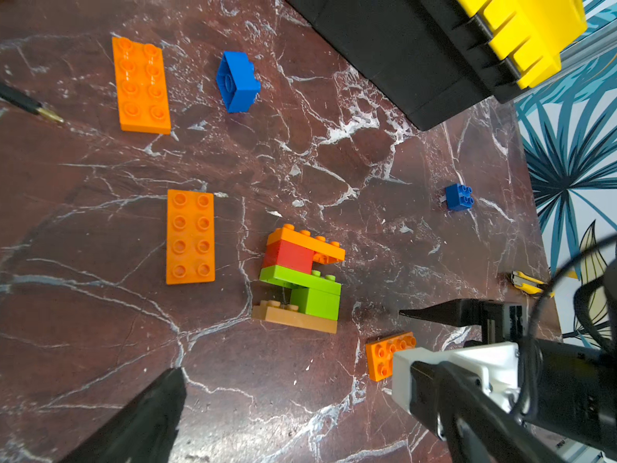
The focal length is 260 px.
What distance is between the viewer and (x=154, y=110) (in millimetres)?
193

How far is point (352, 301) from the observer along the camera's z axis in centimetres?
26.6

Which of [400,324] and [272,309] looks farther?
[400,324]

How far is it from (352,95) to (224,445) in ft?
1.164

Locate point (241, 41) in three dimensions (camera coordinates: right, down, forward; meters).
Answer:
(-0.066, -0.176, 0.256)

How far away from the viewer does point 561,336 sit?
52.6cm

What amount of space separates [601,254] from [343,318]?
2.065 ft

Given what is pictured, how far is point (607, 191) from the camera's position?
21.02 inches

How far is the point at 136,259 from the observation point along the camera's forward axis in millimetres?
178

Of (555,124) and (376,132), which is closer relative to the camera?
(376,132)

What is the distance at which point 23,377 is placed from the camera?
0.140 metres

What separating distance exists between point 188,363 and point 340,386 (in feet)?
0.450

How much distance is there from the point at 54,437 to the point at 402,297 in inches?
11.90

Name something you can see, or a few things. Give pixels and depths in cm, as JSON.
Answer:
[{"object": "blue brick", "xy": [237, 81], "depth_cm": 21.0}, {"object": "utility knife", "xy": [526, 282], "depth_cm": 45.8}, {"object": "joined bricks", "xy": [302, 280], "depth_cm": 20.6}]

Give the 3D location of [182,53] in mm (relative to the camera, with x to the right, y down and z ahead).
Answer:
(-109, -144, 223)

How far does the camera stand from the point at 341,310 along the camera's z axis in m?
0.258

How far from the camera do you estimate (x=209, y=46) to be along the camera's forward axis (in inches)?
9.35

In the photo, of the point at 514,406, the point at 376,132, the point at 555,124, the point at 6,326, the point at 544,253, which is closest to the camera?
the point at 6,326
